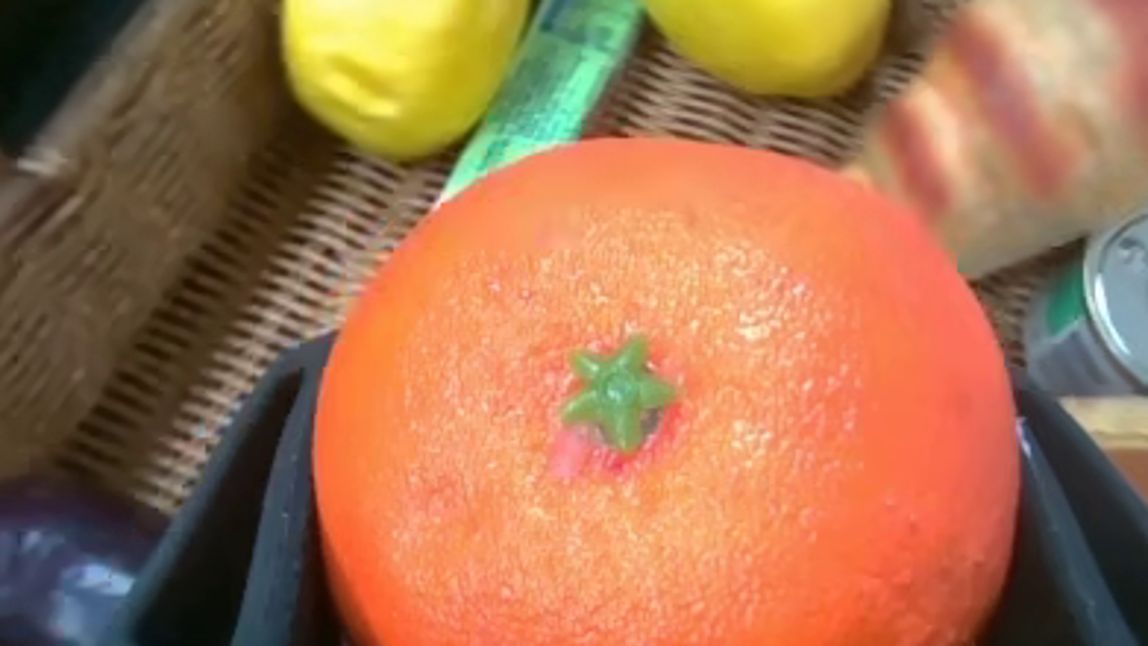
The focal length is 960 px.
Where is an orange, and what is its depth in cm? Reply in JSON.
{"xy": [670, 441], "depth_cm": 8.4}
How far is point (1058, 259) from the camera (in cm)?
26.0
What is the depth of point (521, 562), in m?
0.083
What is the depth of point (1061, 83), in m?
0.213
